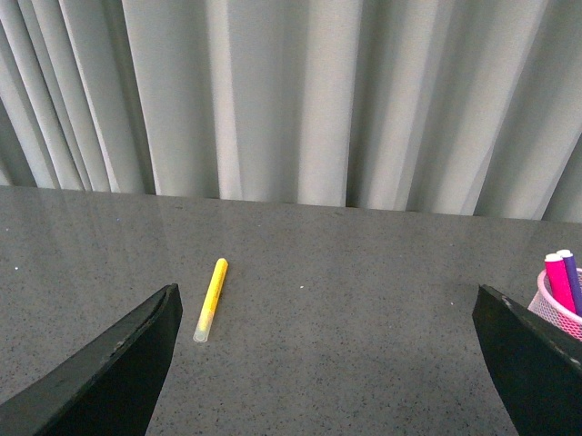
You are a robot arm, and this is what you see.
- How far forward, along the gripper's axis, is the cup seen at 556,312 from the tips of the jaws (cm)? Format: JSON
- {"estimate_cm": 18}
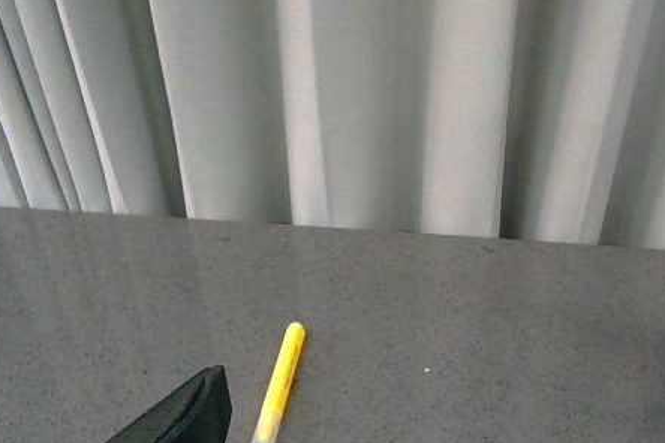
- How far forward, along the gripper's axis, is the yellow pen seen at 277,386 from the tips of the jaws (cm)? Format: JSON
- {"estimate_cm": 26}
